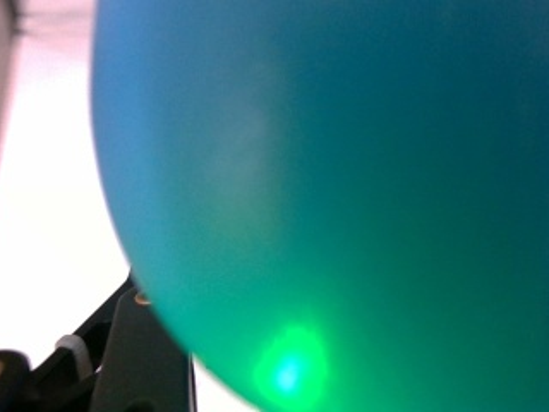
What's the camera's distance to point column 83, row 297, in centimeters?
24.0 centimeters
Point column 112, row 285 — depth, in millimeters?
243 millimeters
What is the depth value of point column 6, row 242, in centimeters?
26.0 centimeters
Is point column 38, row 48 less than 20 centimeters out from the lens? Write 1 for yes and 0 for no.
0
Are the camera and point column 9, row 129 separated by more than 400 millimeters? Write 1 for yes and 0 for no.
0
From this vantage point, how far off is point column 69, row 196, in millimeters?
277 millimeters
